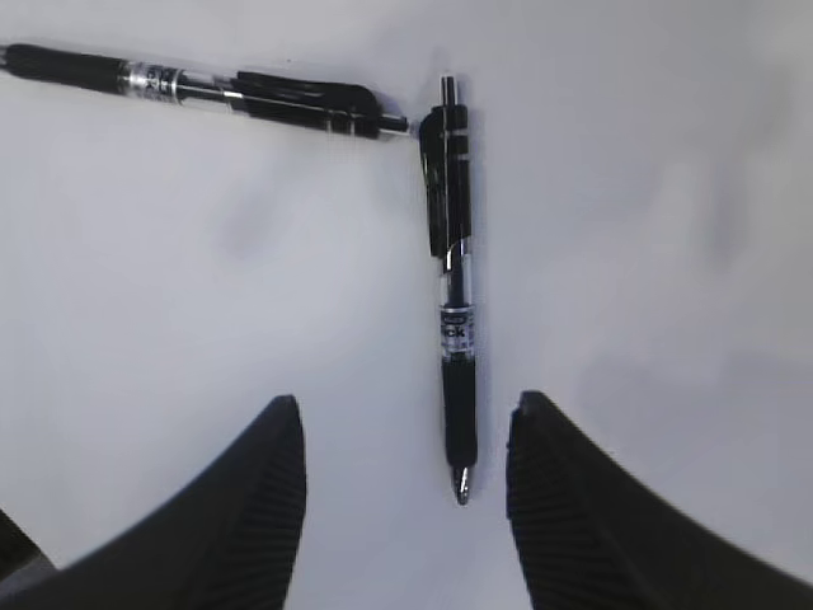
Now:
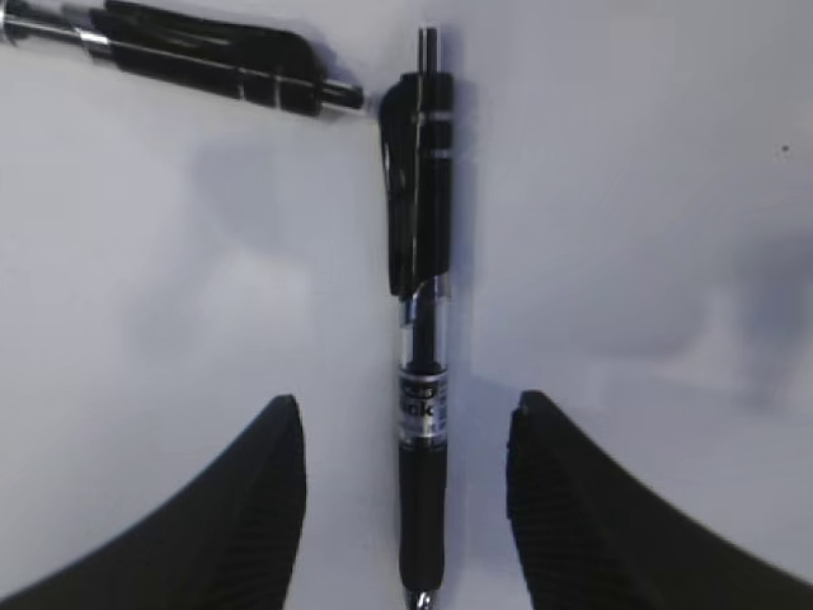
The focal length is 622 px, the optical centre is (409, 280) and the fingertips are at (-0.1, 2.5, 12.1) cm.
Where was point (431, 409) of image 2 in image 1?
[463, 332]
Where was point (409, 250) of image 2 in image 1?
[443, 225]
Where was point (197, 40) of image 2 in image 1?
[299, 94]
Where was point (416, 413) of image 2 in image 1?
[452, 335]
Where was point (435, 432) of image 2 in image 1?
[466, 348]
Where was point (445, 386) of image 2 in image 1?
[472, 316]
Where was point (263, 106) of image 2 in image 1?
[342, 134]
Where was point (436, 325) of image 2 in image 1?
[463, 273]
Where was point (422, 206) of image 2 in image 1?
[450, 194]
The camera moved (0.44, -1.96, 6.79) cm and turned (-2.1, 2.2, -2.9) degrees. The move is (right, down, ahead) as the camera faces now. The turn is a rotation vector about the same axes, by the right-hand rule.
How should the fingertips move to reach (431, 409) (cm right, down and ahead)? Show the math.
Same point in image 1: (463, 332)
Lens distortion: small
Without the rotation = (463, 332) rotated by (2.1, -2.2, 2.9) degrees = (437, 311)
Parallax in y = 311 - 409 = -98 px
Pixels from centre = 311 - 280 = 31 px
Depth = (focal length * move down - pixels from centre * move ahead) / parallax = (622 * (-1.96) - 31 * 6.79) / (-98) = (-1219.12 - 210.49) / (-98) = -1429.61 / (-98) = 14.6 cm
Right of the camera = (x - centre x) * depth / focal length = (431 - 409) * 14.6 / 622 = 0.5 cm
Down from the camera = (y - centre y) * depth / focal length = (409 - 280) * 14.6 / 622 = 3.0 cm
Offset = (right, down, depth) - fingertips = (0.5, 3.0, 14.6) - (-0.1, 2.5, 12.1) = (0.6, 0.5, 2.5) cm
Is that point where the fingertips would close? no
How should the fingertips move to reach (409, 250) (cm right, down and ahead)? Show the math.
Same point in image 1: (443, 225)
Lens distortion: small
Without the rotation = (443, 225) rotated by (2.1, -2.2, 2.9) degrees = (422, 203)
Parallax in y = 203 - 250 = -47 px
Pixels from centre = 203 - 280 = -77 px
Depth = (focal length * move down - pixels from centre * move ahead) / parallax = (622 * (-1.96) - (-77) * 6.79) / (-47) = (-1219.12 - (-522.83)) / (-47) = -696.29 / (-47) = 14.8 cm
Right of the camera = (x - centre x) * depth / focal length = (409 - 409) * 14.8 / 622 = 0.0 cm
Down from the camera = (y - centre y) * depth / focal length = (250 - 280) * 14.8 / 622 = -0.7 cm
Offset = (right, down, depth) - fingertips = (0.0, -0.7, 14.8) - (-0.1, 2.5, 12.1) = (0.1, -3.2, 2.7) cm
Is that point where the fingertips would close? no
